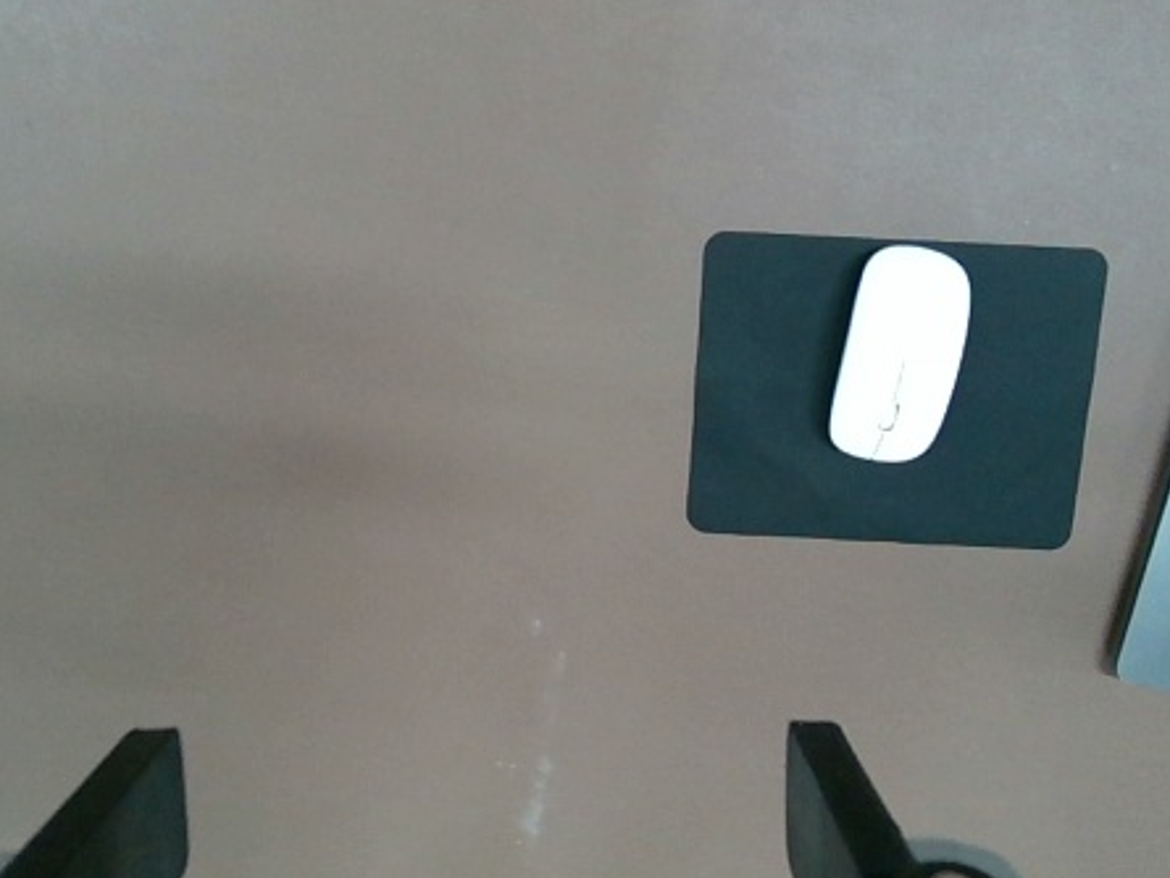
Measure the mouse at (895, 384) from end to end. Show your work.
True size ≈ 11.4 cm
Opposite edges: (878, 462), (926, 247)
Size in the image = √((926 - 878)² + (462 - 247)²) = 220 px
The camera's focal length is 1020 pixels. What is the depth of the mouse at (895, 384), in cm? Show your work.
Depth = focal length · true size / size in the image = 1020 · 11.4 / 220 = 52.9 cm
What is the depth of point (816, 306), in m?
0.531
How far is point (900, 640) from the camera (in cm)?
56.4
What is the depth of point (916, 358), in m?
0.518
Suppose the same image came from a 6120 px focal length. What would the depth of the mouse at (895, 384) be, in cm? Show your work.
Depth = focal length · true size / size in the image = 6120 · 11.4 / 220 = 317.1 cm
